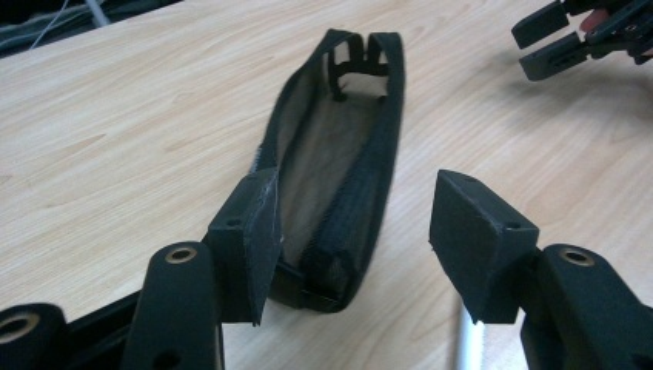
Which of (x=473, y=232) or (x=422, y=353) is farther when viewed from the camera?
(x=422, y=353)

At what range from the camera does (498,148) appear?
0.877 feet

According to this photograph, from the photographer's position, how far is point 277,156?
17.1 cm

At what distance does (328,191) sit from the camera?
0.800ft

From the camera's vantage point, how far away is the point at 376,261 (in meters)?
0.211

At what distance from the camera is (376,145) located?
0.169 meters

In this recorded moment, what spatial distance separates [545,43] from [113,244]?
1.429 ft

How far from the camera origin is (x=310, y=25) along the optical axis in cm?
39.1

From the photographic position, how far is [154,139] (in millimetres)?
282

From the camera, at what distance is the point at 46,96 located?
0.321 metres

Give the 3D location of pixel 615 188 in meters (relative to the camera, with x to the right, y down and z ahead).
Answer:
(0.210, 0.003, 0.241)

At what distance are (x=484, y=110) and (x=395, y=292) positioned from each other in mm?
190

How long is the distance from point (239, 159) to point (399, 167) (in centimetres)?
12.6

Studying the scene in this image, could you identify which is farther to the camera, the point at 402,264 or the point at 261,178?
the point at 402,264

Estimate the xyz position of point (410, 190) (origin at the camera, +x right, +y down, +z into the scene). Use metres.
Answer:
(0.061, 0.004, 0.244)

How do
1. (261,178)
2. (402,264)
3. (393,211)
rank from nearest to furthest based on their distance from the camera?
(261,178) < (402,264) < (393,211)

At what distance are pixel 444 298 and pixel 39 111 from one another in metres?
0.379

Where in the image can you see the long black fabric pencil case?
[339, 178]
